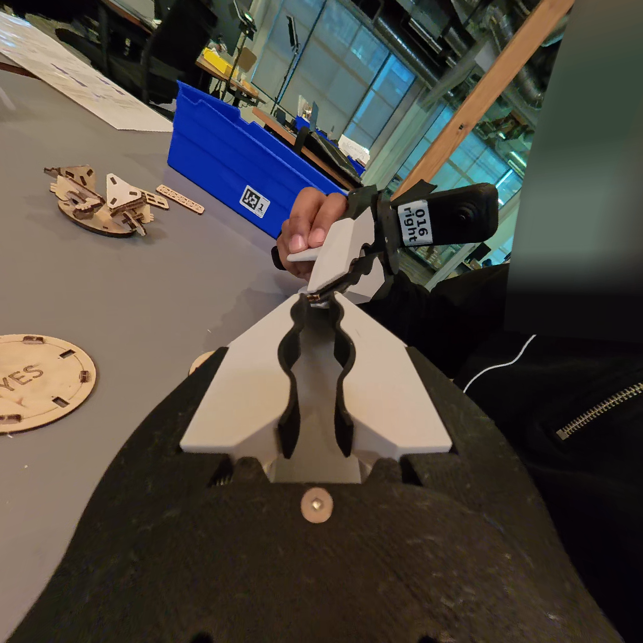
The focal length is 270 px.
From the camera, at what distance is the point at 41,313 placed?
153mm

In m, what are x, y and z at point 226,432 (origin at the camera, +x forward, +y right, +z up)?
(0.067, -0.024, -0.028)

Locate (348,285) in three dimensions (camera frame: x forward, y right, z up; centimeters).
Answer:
(17.1, 1.7, 2.3)

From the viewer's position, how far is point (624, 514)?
15.2 cm

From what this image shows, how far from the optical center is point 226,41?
371.5cm

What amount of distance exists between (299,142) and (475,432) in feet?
5.438

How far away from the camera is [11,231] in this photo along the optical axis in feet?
0.583

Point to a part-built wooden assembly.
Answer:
(101,205)

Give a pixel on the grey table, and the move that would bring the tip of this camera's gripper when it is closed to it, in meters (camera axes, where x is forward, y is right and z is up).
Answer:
(139, 295), offset (0.049, -0.136, 0.005)

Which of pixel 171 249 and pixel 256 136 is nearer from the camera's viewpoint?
pixel 171 249

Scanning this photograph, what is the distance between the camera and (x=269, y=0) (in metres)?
4.935

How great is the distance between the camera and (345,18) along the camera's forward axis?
196.63 inches

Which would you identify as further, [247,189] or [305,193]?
[247,189]

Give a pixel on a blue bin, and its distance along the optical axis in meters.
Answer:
(222,163), 0.383 meters

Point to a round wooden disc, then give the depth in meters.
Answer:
(38, 382), 0.128 meters

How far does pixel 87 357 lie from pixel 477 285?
0.410 metres

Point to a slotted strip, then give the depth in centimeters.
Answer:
(180, 199), 33.8 centimeters

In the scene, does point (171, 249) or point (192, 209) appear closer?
point (171, 249)

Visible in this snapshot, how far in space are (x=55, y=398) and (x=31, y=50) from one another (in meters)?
0.601

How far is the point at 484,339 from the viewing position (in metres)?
0.341

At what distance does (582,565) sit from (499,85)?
3.103m

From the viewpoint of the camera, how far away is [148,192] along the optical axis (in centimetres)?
30.6
